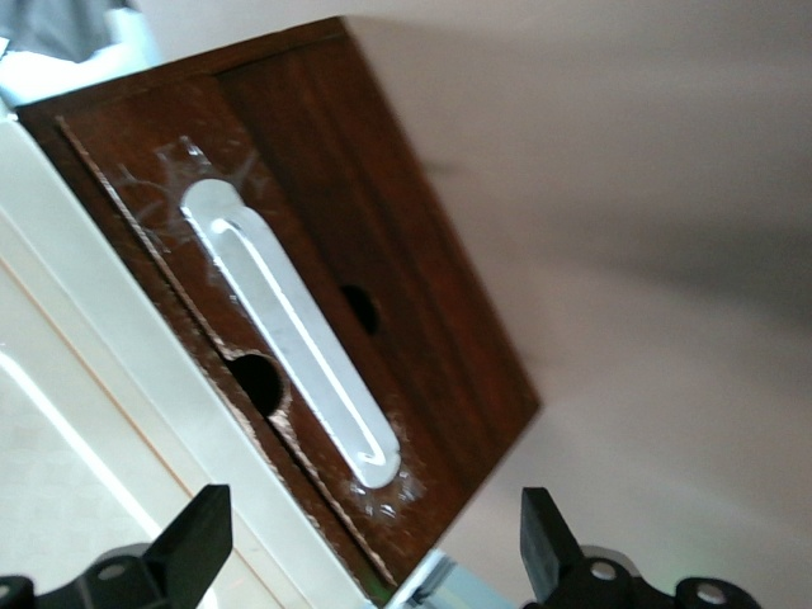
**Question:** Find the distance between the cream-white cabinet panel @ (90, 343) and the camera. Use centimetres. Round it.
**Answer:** Around 26 cm.

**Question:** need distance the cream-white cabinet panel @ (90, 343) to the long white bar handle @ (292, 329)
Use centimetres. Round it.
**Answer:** About 11 cm, straight-line.

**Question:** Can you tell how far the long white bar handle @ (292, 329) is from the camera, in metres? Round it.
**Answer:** Estimated at 0.28 m.

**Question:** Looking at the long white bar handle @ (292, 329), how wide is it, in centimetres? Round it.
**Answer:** That'd be about 3 cm.

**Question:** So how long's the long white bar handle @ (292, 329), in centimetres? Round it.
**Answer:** around 21 cm

